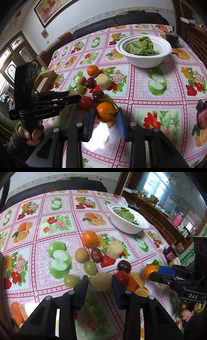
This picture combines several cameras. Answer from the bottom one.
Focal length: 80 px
Looking at the picture, what's the actual width of the wrinkly red date at (96, 254)? Round it. Answer in a sentence.
Answer: The breadth of the wrinkly red date at (96, 254) is about 1 inch.
please estimate depth for the wrinkly red date at (96, 254)
Round it. Answer in a sentence.
Answer: By my estimate, the wrinkly red date at (96, 254) is 6 inches from the camera.
The pale tan fruit at (100, 283) and the brown kiwi at (81, 255): which one is nearer to the camera? Answer in a sentence.
Answer: Between the brown kiwi at (81, 255) and the pale tan fruit at (100, 283), the nearer to the camera turns out to be the pale tan fruit.
What's the straight distance from the brown kiwi at (81, 255) over to the dark plum at (124, 266)? Round it. Answer in a sentence.
Answer: As the crow flies, the brown kiwi at (81, 255) to the dark plum at (124, 266) is 3 inches.
Is the red fruit at (122, 278) or is the pale yellow chunk at (115, 249) the farther one from the camera? Answer in a sentence.
Answer: Seen from the camera, of the red fruit at (122, 278) and the pale yellow chunk at (115, 249) the further one is the pale yellow chunk.
